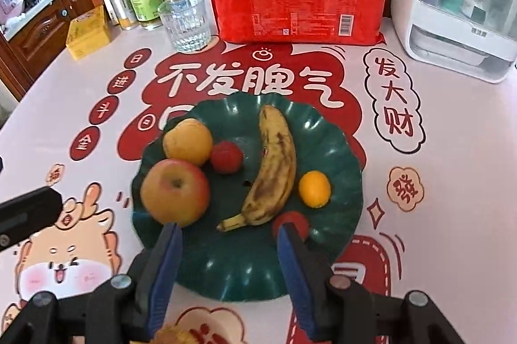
width across the small red tomato at [226, 156] (millimeters)	33
breadth of the orange at [313, 188] (millimeters)	32
the green plate depth estimate (millimeters)	241
